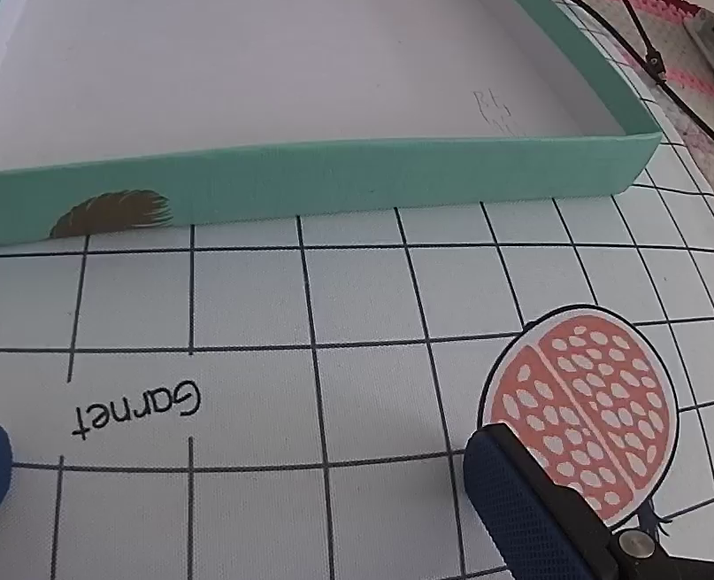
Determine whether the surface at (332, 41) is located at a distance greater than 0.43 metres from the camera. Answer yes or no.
no

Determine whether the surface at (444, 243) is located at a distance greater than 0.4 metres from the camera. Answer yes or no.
no

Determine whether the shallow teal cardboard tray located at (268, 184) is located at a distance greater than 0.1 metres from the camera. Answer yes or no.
yes

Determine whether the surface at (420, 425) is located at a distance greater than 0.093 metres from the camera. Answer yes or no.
yes

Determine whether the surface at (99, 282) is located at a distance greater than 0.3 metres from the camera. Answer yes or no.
no

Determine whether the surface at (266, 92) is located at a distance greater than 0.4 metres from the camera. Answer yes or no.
no

